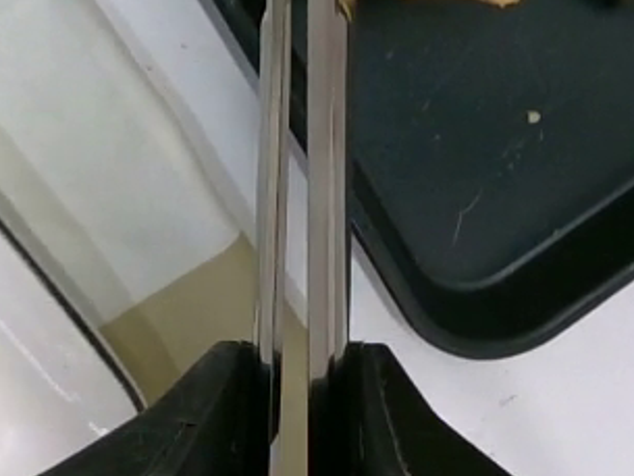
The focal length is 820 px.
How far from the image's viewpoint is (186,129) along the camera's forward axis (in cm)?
22.2

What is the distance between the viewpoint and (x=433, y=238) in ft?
0.85

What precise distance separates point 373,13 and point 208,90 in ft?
0.17

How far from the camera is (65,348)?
8.17 inches

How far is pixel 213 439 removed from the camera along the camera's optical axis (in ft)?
0.36

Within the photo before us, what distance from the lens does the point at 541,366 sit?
0.942 ft

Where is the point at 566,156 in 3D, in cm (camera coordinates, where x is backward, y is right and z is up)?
(-26.5, 8.1, 2.6)

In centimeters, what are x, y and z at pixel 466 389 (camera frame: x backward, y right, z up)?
(-28.1, 5.2, -5.3)

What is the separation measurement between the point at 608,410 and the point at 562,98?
121mm

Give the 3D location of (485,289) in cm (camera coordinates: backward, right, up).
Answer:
(-26.8, 5.5, -1.7)

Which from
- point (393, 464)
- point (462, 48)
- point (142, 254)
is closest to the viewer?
point (393, 464)

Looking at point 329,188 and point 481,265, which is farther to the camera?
point 481,265

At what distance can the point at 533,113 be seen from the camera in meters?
0.26

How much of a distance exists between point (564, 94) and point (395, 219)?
6.7cm

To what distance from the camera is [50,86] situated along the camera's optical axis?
0.20 metres

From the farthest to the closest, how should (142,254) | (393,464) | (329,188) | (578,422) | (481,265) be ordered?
(578,422), (481,265), (142,254), (329,188), (393,464)

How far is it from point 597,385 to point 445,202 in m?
0.10

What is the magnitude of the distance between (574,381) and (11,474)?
0.19 meters

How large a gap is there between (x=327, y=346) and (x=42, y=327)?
0.10m

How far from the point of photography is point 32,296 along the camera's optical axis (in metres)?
0.20

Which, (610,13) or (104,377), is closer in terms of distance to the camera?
(104,377)

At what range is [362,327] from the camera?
0.26 metres
